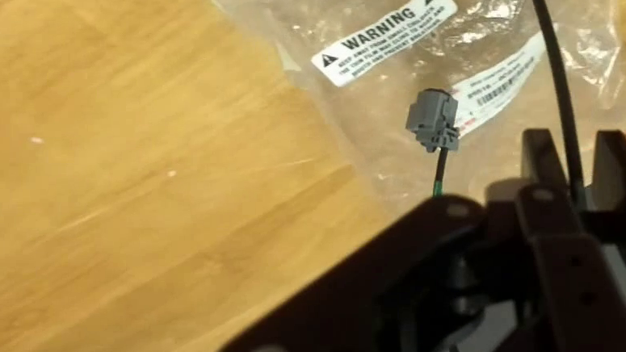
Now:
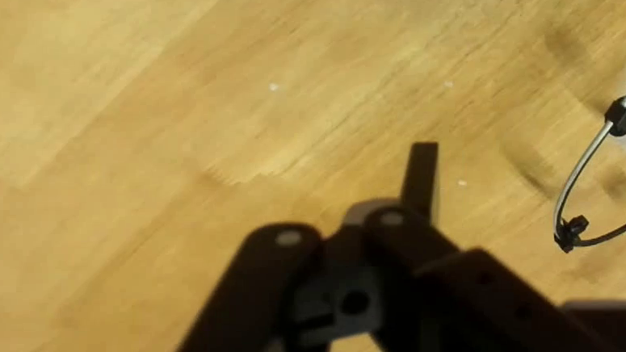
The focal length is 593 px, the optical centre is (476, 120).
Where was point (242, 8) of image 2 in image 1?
out of view
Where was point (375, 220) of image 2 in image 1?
on the gripper
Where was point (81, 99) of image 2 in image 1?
out of view
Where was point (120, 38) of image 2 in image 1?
out of view
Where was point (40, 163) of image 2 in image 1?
out of view
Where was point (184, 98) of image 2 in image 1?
out of view
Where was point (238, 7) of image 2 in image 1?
out of view
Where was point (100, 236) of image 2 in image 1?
out of view
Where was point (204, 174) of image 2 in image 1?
out of view
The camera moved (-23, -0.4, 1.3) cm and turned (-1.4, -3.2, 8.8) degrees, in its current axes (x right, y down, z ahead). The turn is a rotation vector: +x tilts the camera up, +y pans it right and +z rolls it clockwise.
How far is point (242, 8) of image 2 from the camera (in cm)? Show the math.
In image 1: out of view, so can't triangulate
Depth ~ 26.0 cm
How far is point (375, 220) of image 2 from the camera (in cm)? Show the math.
In image 1: it moves with the camera, so can't triangulate
Depth ~ 11.7 cm
